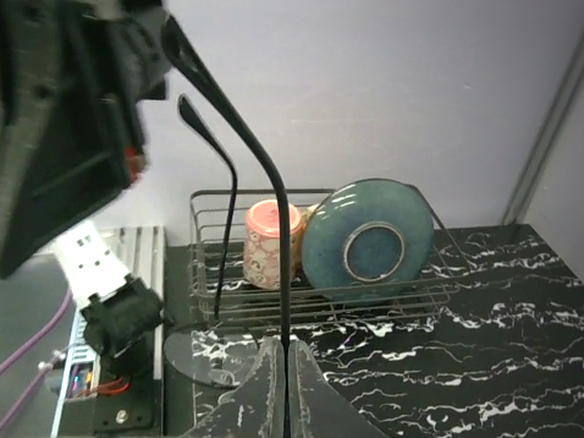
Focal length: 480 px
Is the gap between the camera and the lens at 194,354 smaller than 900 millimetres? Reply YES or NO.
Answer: YES.
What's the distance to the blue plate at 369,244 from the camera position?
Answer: The distance from the camera to the blue plate at 369,244 is 746 millimetres.
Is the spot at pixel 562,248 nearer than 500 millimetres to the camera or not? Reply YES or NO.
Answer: NO.
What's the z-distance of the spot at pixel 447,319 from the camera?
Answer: The photo places the spot at pixel 447,319 at a depth of 807 millimetres.
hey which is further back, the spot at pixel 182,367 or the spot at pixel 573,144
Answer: Between the spot at pixel 182,367 and the spot at pixel 573,144, the one lying at greater depth is the spot at pixel 573,144.
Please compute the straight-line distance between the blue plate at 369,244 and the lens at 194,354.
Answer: The 3D distance between the blue plate at 369,244 and the lens at 194,354 comes to 314 millimetres.
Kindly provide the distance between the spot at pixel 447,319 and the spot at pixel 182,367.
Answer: The estimated distance from the spot at pixel 182,367 to the spot at pixel 447,319 is 445 millimetres.
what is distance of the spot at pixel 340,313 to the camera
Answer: The distance between the lens and the spot at pixel 340,313 is 796 millimetres.
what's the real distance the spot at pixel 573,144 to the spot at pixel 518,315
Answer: The Euclidean distance from the spot at pixel 573,144 to the spot at pixel 518,315 measures 375 millimetres.
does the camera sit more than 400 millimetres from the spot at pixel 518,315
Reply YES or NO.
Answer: YES.
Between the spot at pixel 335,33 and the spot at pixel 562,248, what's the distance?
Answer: The distance from the spot at pixel 335,33 to the spot at pixel 562,248 is 646 millimetres.
